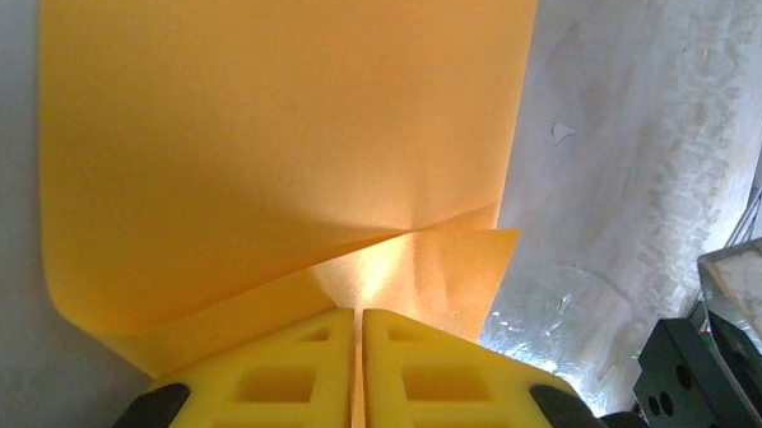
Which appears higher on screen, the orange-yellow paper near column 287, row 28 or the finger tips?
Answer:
The orange-yellow paper near column 287, row 28.
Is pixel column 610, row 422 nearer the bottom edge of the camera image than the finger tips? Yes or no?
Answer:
Yes.
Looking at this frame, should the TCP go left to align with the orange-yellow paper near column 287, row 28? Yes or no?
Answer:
Yes.
